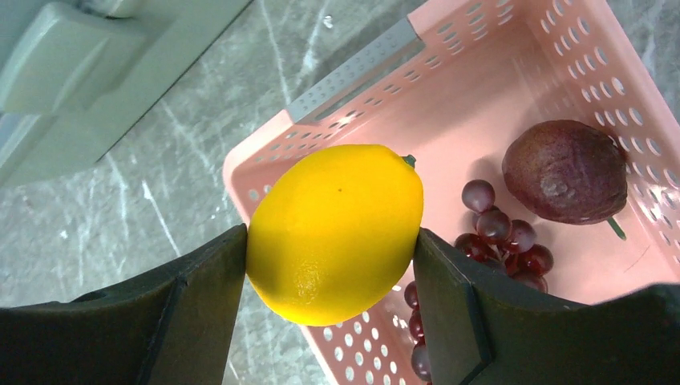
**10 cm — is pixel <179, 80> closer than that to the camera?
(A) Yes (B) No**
(B) No

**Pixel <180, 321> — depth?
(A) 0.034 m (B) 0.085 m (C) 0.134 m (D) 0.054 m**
(B) 0.085 m

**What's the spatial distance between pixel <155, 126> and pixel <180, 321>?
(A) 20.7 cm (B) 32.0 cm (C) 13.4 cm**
(B) 32.0 cm

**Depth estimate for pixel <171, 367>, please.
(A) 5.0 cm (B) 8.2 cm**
(B) 8.2 cm

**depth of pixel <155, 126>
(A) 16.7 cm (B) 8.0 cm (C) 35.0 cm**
(C) 35.0 cm

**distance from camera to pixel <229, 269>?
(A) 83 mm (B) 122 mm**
(B) 122 mm

